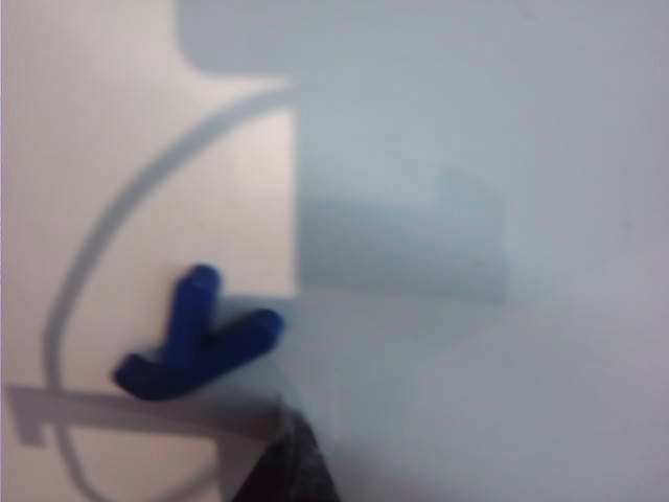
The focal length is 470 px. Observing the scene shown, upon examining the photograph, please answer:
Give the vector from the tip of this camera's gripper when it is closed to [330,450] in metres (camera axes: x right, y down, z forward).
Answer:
(0.007, 0.007, 0.010)

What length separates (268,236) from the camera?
89 millimetres

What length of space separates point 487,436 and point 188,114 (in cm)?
8.6

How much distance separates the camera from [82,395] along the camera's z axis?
0.348 feet

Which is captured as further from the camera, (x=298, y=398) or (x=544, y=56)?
(x=298, y=398)

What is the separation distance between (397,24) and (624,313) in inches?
2.55

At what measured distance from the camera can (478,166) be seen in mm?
80

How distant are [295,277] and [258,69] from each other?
3.7cm

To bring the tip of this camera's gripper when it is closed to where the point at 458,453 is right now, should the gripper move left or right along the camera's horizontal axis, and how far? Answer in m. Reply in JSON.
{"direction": "right", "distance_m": 0.034}

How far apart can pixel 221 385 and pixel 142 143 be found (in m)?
0.052

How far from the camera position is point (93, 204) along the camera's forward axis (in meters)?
0.089

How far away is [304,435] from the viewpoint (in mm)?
90

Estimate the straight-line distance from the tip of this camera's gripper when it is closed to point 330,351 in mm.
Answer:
18

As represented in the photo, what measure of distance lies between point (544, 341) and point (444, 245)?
0.027 m

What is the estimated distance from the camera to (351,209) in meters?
0.085

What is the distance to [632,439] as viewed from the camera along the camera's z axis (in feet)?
0.318

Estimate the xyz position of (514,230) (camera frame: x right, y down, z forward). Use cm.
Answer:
(3.1, -0.3, 8.4)

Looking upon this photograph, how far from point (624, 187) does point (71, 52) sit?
0.095 metres

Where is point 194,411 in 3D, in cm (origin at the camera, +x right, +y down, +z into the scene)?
(-3.2, 3.6, 10.5)

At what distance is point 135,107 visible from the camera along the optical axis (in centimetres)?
8.2

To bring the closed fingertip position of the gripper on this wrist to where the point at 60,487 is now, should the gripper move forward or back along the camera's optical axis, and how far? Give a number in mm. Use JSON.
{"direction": "forward", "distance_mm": 22}

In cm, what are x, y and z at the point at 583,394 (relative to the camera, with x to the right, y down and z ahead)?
(4.8, 2.9, 9.4)

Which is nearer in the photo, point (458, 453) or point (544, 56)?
point (544, 56)

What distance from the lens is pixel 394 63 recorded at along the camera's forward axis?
0.076 m

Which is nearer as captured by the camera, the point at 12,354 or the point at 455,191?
the point at 455,191
